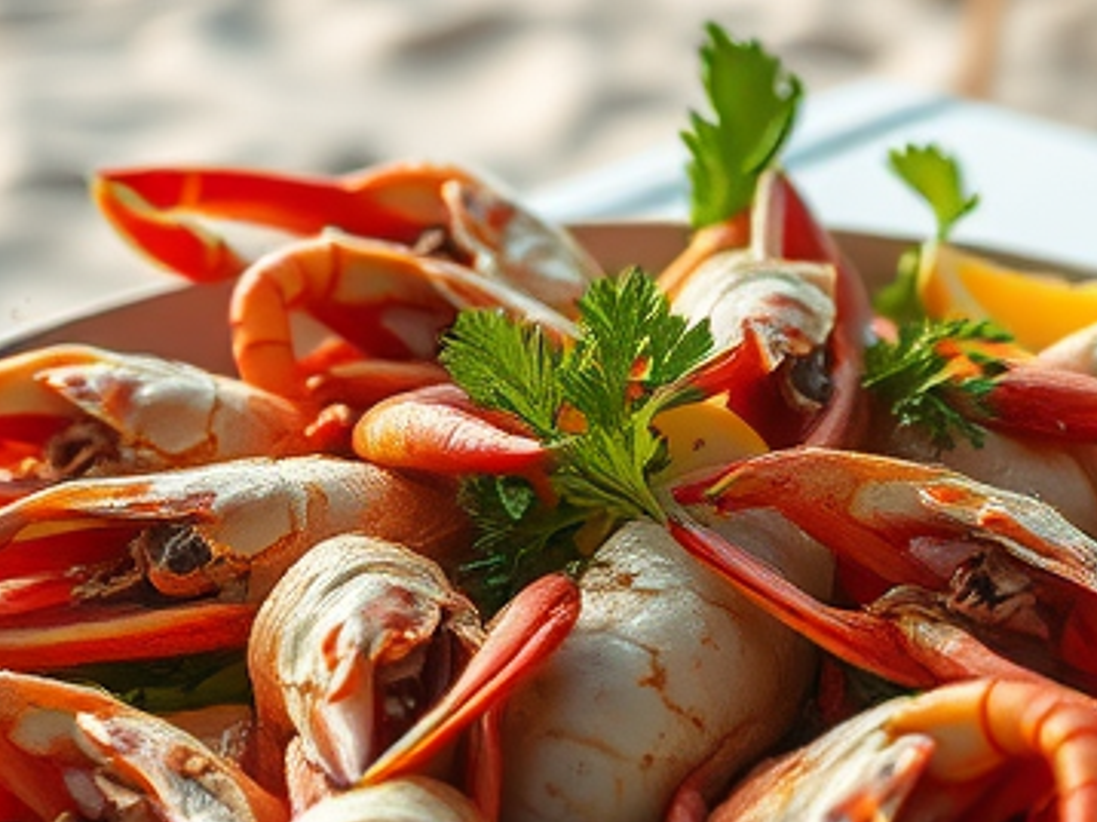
From the lens, the green herb garnish at pixel (574, 421) is about 919mm away.
Measured from the camera, the crab claw at pixel (988, 593) is 852mm away.
The cooked shrimp at pixel (648, 697) sits 830mm from the camera.
From the cooked shrimp at pixel (648, 697) to the spot at (136, 529) it is 125mm.
The actual distance between the green herb garnish at pixel (574, 421) and the crab claw at pixel (988, 593) is close to 116mm.
The depth at the spot at (136, 529) is 880mm.
